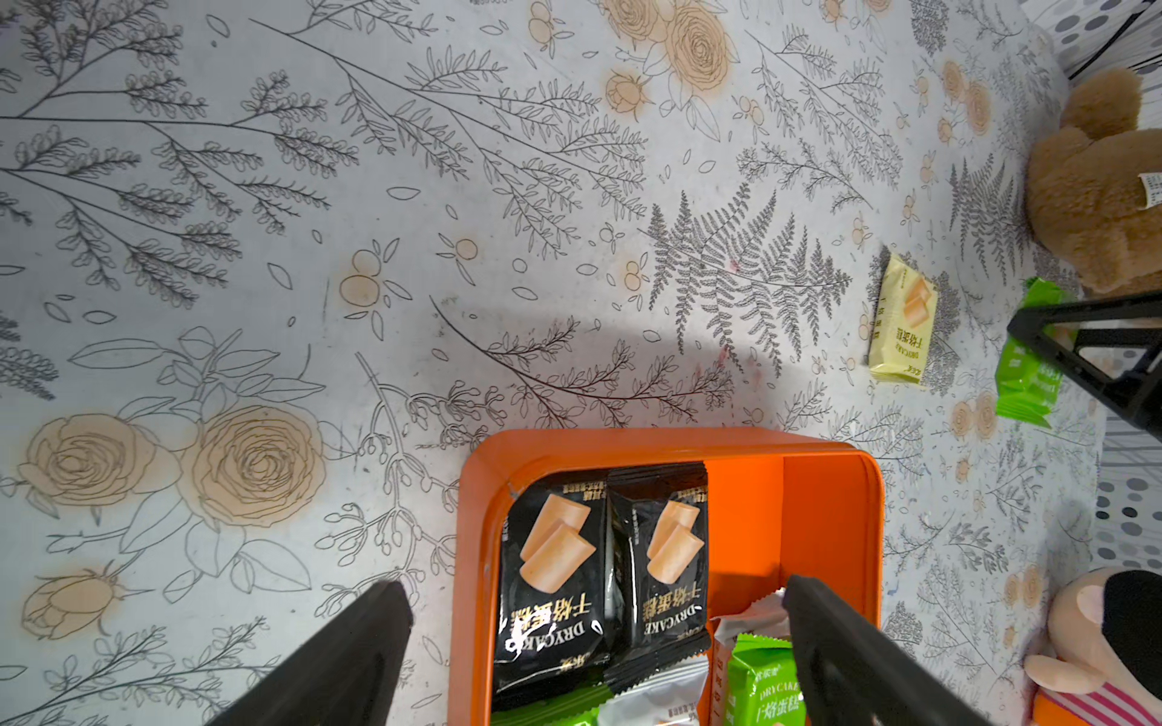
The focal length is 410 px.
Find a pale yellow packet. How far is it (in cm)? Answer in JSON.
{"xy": [905, 311], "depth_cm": 27.2}
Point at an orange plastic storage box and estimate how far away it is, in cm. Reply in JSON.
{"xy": [796, 490], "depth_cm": 23.5}
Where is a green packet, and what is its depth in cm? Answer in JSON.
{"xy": [764, 697], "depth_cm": 20.0}
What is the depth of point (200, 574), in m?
0.133
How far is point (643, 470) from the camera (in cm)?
16.9
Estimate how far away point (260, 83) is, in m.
0.138
